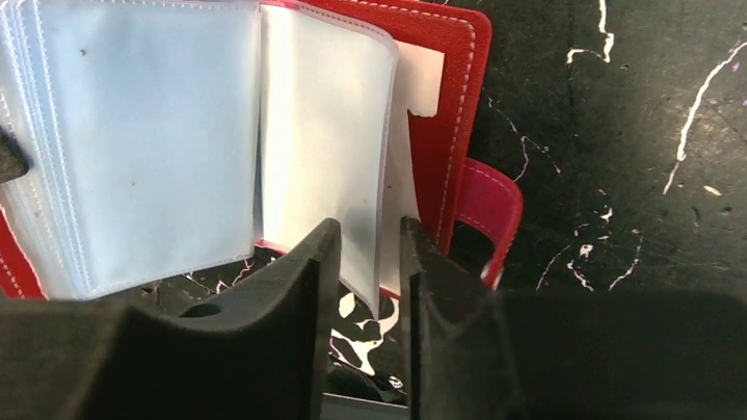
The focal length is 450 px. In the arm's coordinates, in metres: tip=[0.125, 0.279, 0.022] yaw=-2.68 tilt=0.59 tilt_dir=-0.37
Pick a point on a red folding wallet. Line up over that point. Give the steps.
Red folding wallet: at (465, 193)
Where the gripper would land: (367, 228)
Offset right in the picture: about 0.030 m
Offset up in the picture: about 0.015 m
Picture right, in the arm's axes = (cos(yaw), sin(yaw)) = (cos(-2.68), sin(-2.68)) = (-0.895, -0.445)
Picture up, in the arm's axes = (-sin(yaw), cos(yaw)) = (0.445, -0.895)
Move = offset right * picture right + offset up * picture up = 0.030 * (-0.895, -0.445) + 0.015 * (0.445, -0.895) = (-0.020, -0.027) m
Goal = tip + move = (0.125, 0.279) + (-0.020, -0.027) = (0.105, 0.252) m
Distance to move = sqrt((-0.020)^2 + (-0.027)^2) = 0.034 m
Already lined up (within 0.02 m)? 0.034 >= 0.02, so no
